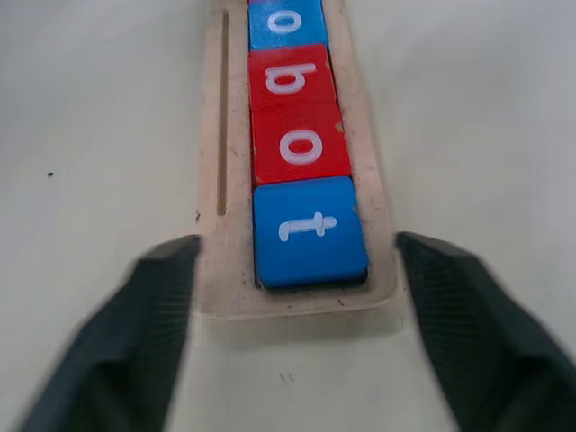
Could you tell me whether the blue block at (309,240) would fit into a gap 1.3 centimetres wide? (Y/N)
Answer:
N
Tell me how far into the scene the blue block at (309,240) sits, measured from the camera. [cm]
Answer:
10.0 centimetres
How much distance separates the camera from the wooden tray (cm)?
Answer:
10.3 centimetres
